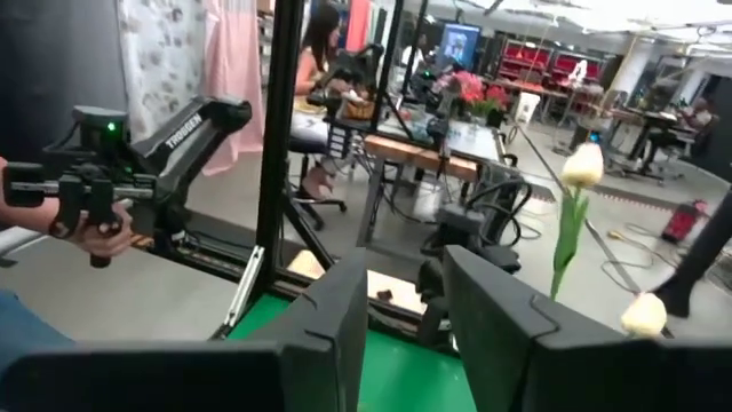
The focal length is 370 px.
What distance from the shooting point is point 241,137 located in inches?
136.50

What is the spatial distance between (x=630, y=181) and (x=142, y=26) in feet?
17.71

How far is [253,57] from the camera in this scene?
3.23 metres

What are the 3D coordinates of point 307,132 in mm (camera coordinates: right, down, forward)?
(-354, -440, 2280)

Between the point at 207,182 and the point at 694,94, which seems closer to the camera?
the point at 207,182

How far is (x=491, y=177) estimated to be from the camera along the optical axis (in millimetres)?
684

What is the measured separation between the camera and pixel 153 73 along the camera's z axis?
94.07 inches

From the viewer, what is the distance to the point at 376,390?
60.2cm

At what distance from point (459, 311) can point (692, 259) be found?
3.21 meters

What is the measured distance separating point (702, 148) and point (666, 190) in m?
0.59

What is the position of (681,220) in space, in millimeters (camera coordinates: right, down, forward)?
(2928, 153, 3400)

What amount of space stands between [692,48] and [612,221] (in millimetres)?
2566

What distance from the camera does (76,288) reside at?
5.377ft

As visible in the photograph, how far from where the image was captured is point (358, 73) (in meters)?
2.18

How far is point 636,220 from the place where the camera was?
3.79 metres

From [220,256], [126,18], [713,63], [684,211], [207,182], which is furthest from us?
[713,63]

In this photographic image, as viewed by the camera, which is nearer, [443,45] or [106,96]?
[106,96]

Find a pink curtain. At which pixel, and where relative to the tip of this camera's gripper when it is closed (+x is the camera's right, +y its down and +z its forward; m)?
(235, 69), offset (-1.061, -1.108, 2.884)
